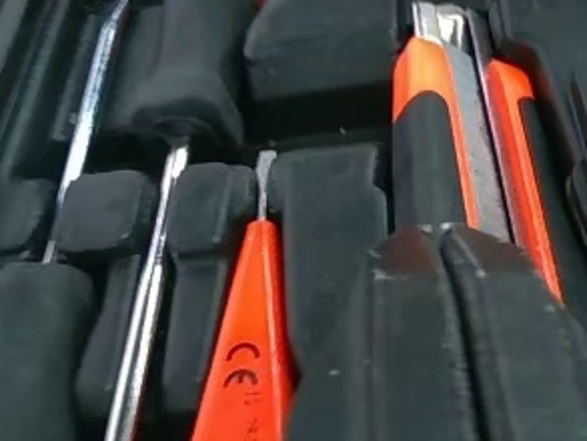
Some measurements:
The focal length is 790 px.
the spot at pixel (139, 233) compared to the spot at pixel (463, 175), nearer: spot at pixel (463, 175)
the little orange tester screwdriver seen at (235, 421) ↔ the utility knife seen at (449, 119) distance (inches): 2.4
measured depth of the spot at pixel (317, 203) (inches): 5.7
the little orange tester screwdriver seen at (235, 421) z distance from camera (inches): 4.8
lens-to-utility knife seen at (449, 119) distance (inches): 5.4
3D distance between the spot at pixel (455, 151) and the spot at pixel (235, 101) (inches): 2.3
